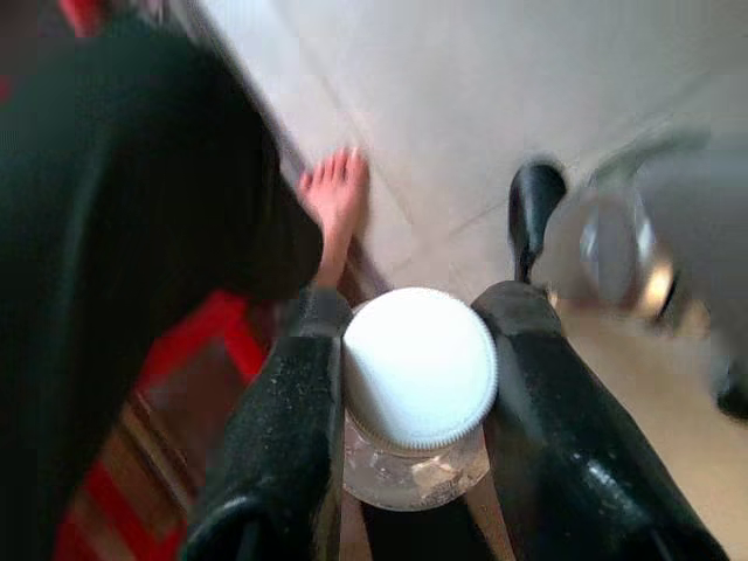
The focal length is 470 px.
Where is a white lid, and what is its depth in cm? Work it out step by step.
Location: (418, 373)
Opposite edges: (420, 289), (420, 449)
Apparent size = 449 − 289 = 160 px
Actual size ≈ 2.7 cm
Depth = focal length × actual size / apparent size = 470 × 2.7 / 160 = 7.9 cm
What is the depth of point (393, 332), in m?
0.080
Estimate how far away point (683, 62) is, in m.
0.538
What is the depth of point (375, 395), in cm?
7.6
